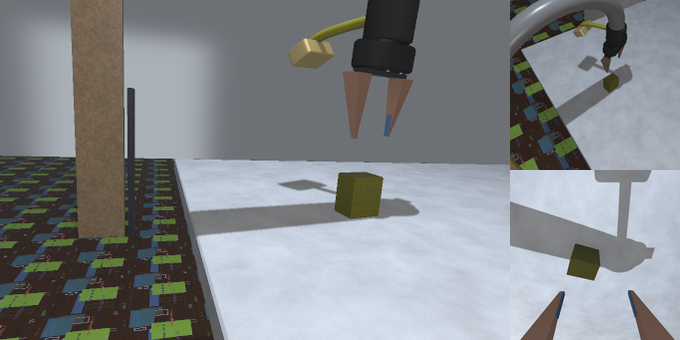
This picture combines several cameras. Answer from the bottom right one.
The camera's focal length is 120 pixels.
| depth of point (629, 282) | 28 cm |
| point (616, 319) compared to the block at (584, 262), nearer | The block at (584, 262) |
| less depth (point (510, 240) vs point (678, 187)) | Point (678, 187) |
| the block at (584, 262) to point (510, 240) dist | 15 cm |
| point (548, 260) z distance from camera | 25 cm |
